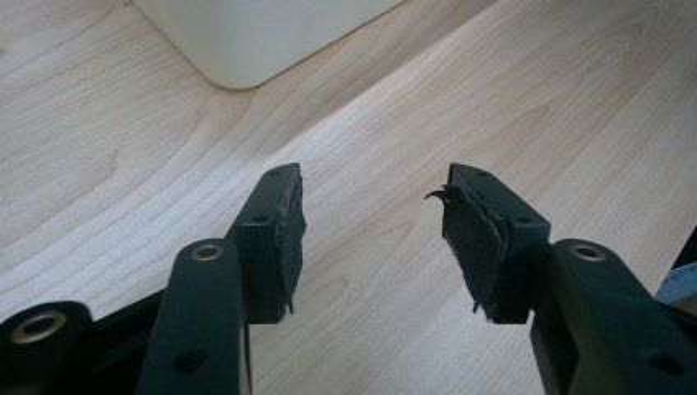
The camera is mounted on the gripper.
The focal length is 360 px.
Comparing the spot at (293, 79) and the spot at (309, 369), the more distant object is the spot at (293, 79).
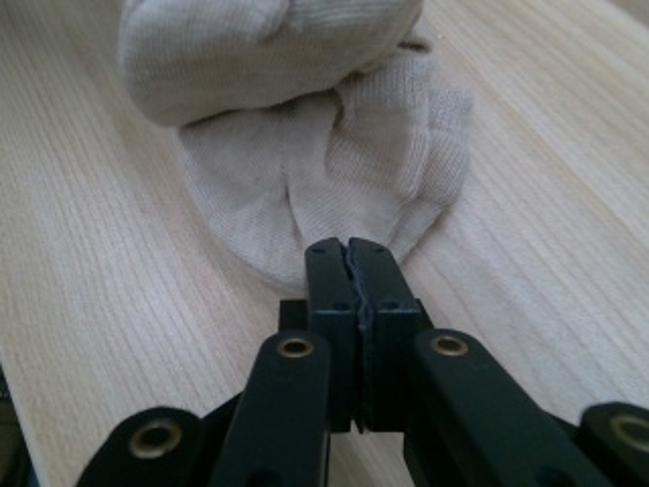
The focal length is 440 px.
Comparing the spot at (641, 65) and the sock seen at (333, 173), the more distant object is the spot at (641, 65).
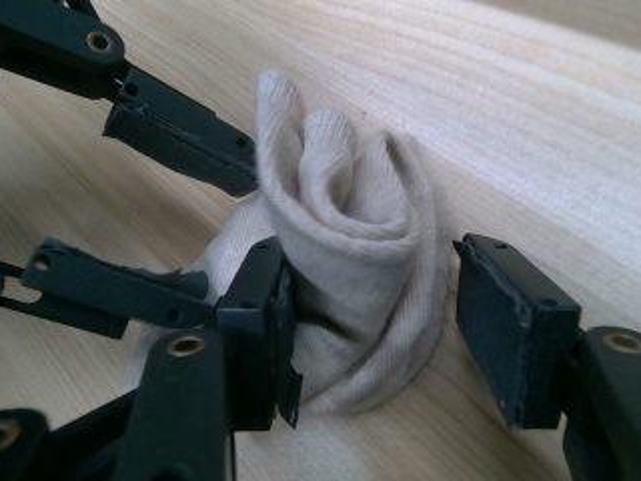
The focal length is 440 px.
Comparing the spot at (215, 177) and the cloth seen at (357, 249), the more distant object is the spot at (215, 177).
